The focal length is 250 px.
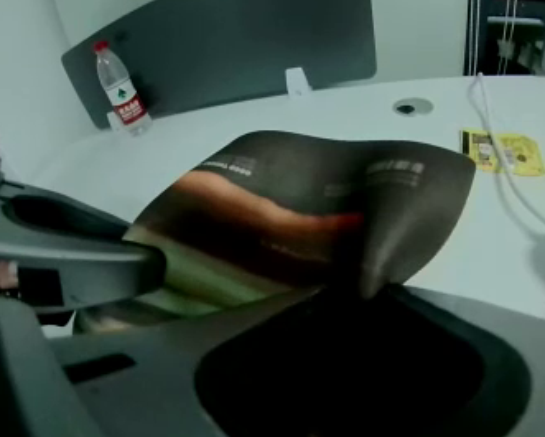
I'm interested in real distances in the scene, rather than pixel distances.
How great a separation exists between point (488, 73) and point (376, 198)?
0.682m

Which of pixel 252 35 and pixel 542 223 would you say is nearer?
pixel 542 223

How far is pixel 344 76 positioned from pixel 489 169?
12.26 inches

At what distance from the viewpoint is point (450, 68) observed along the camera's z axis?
0.429 metres

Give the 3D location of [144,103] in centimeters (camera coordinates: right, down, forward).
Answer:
(-32.6, -25.4, 57.2)

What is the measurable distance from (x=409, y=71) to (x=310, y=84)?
0.293 m

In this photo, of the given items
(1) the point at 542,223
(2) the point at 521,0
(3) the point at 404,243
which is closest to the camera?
(3) the point at 404,243

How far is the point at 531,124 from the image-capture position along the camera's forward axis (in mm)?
191

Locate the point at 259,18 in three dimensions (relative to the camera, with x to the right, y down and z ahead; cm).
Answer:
(-4.8, -32.8, 35.0)

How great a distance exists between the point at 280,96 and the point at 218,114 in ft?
0.446

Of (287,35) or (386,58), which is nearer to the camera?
(287,35)

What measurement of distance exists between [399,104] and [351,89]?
114mm

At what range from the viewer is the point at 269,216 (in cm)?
16.1

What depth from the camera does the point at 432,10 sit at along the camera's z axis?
1.131 ft

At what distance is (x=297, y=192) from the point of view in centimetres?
15.5

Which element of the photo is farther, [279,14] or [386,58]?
[386,58]

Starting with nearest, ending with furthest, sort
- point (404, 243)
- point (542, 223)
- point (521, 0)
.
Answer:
point (404, 243)
point (542, 223)
point (521, 0)

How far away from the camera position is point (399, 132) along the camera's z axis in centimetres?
27.9

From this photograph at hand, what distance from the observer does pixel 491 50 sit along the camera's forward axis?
1.191ft

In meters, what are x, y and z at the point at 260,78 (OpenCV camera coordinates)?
(-0.037, -0.264, 0.444)

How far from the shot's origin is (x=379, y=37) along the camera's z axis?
435 mm

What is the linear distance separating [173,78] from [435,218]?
57.2 cm

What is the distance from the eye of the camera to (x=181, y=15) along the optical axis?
14.93 inches
